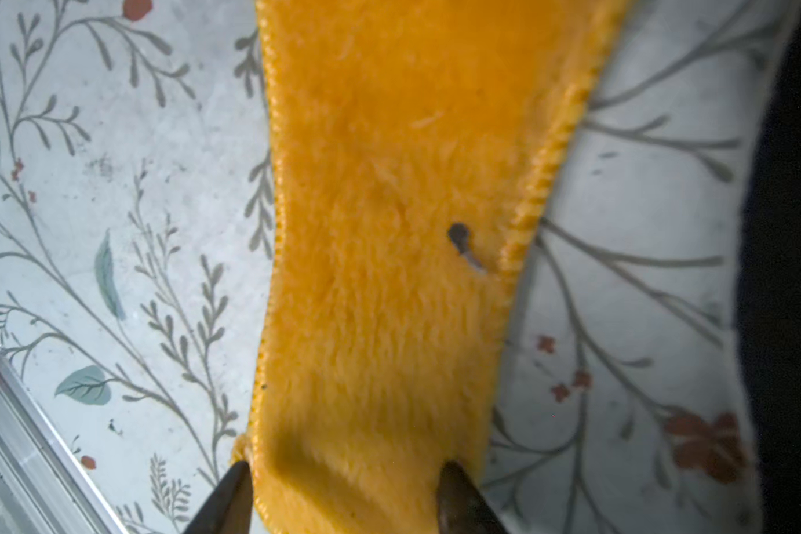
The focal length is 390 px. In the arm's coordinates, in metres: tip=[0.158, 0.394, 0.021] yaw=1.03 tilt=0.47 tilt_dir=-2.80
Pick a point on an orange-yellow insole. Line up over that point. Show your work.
Orange-yellow insole: at (440, 30)
Where the gripper would land: (354, 476)
Gap right in the picture ≈ 0.017 m
Gap up in the picture ≈ 0.094 m
Picture right, in the arm's axes = (cos(yaw), sin(yaw)) = (cos(1.03), sin(1.03)) = (0.515, 0.857)
Picture up, in the arm's axes = (-sin(yaw), cos(yaw)) = (-0.857, 0.515)
Move = gap right × picture right + gap up × picture up = 0.017 × (0.515, 0.857) + 0.094 × (-0.857, 0.515) = (-0.072, 0.063) m
Target = tip + move = (0.158, 0.394) + (-0.072, 0.063) = (0.086, 0.457) m
Distance to move = √((-0.072)² + 0.063²) = 0.096 m
Already lined up (within 0.02 m)? 0.096 ≥ 0.02, so no
